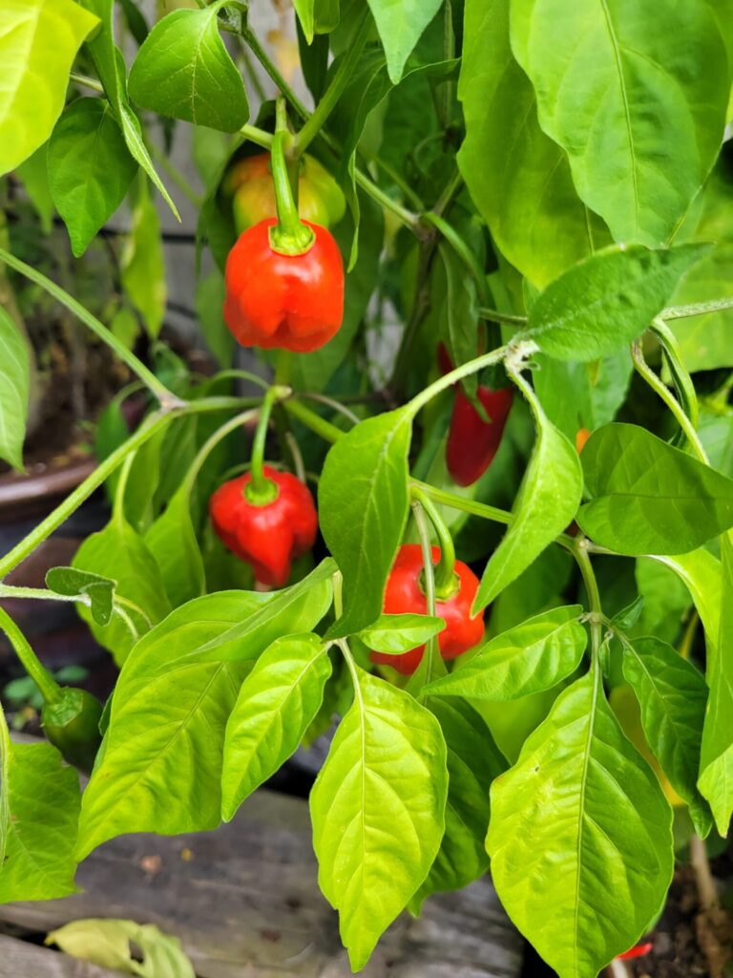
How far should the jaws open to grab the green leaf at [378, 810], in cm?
3 centimeters
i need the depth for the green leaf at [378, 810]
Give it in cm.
31 centimeters
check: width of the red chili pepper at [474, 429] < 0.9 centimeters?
no
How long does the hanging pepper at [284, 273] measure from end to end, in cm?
7 centimeters
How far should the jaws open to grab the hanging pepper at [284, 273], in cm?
3 centimeters
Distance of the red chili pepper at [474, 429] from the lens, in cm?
42 centimeters
